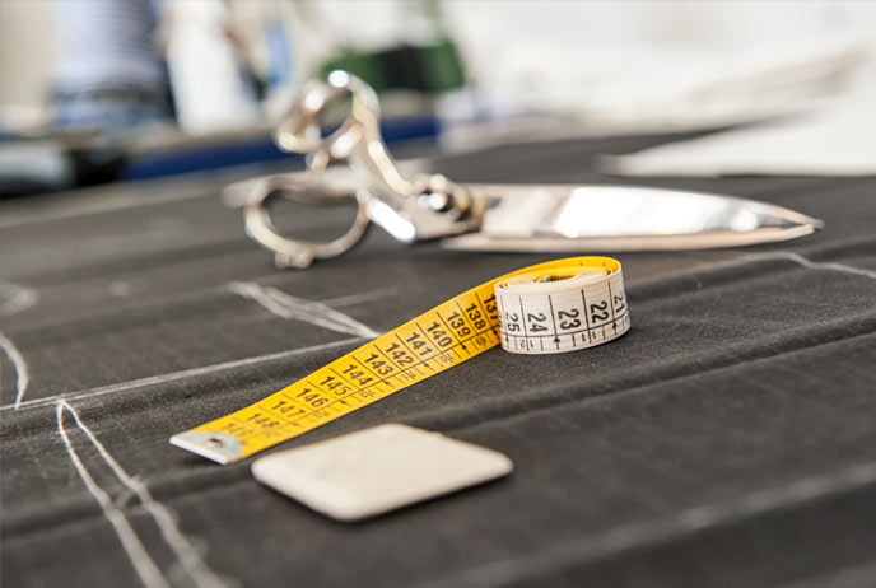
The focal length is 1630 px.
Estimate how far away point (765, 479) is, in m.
0.399
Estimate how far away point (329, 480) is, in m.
0.416
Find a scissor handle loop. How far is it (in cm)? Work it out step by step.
Position in the image: (301, 196)
Edge pixels: (243, 211), (367, 227)
Apparent size = sqrt((367 - 243)**2 + (227 - 211)**2) = 125 px
Real size ~ 5.3 cm
Distance from the camera = focal length * real size / apparent size = 1630 * 5.3 / 125 = 69.1 cm
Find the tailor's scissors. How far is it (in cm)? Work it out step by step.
Position in the image: (483, 199)
Edge pixels: (264, 178), (814, 229)
Apparent size = sqrt((814 - 264)**2 + (229 - 178)**2) = 552 px
Real size ~ 22.1 cm
Distance from the camera = focal length * real size / apparent size = 1630 * 22.1 / 552 = 65.3 cm
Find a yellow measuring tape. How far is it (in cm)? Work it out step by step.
Position in the image: (434, 349)
Edge pixels: (175, 444), (621, 276)
Apparent size = sqrt((621 - 175)**2 + (444 - 276)**2) = 477 px
Real size ~ 14.4 cm
Distance from the camera = focal length * real size / apparent size = 1630 * 14.4 / 477 = 49.2 cm
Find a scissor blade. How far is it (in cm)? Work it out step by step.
Position in the image: (625, 220)
Edge pixels: (445, 241), (821, 223)
Apparent size = sqrt((821 - 445)**2 + (241 - 223)**2) = 376 px
Real size ~ 13.8 cm
Distance from the camera = focal length * real size / apparent size = 1630 * 13.8 / 376 = 59.8 cm
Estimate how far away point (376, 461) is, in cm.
42.2
